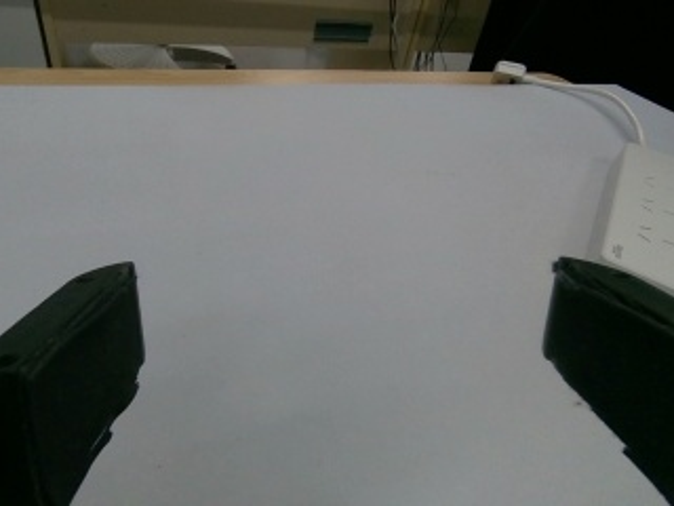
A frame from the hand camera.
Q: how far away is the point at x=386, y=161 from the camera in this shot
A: roughly 36.3 cm
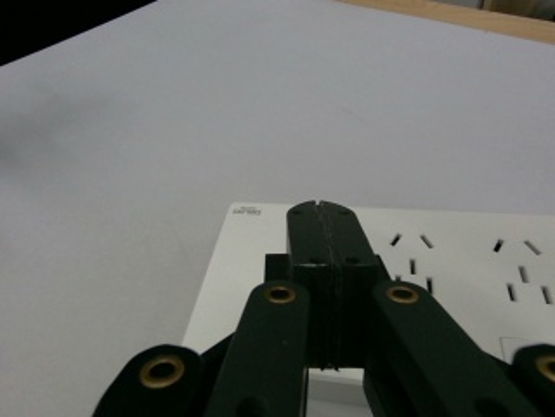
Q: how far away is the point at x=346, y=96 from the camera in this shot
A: roughly 30.1 cm
